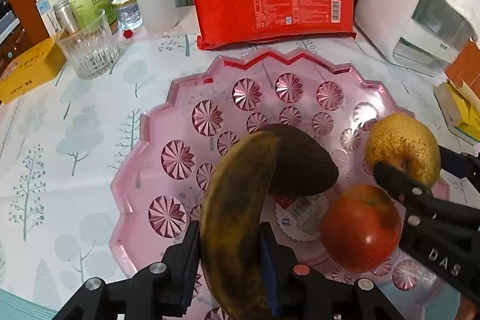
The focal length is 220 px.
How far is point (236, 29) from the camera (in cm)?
23.4
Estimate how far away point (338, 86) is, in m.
0.180
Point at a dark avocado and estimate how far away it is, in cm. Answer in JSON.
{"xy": [306, 171], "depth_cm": 14.9}
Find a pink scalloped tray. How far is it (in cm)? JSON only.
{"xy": [159, 185], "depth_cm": 14.3}
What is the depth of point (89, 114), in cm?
22.9
